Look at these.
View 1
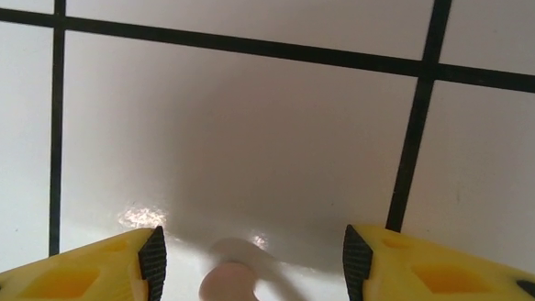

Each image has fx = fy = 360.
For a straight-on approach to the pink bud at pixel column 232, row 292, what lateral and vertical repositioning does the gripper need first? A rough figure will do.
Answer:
0.01 m to the left and 0.02 m down.
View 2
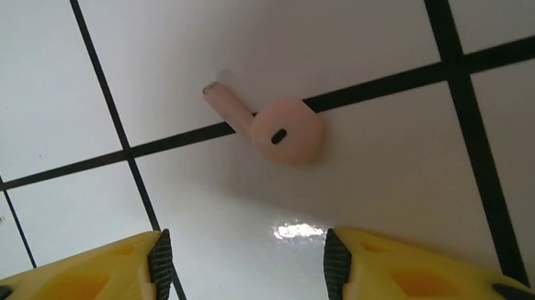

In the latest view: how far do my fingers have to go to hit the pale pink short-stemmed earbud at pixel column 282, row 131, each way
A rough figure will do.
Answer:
0.01 m to the right, 0.03 m up and 0.01 m forward.
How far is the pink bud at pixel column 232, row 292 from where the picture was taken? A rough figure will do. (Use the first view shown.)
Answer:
Around 0.10 m.
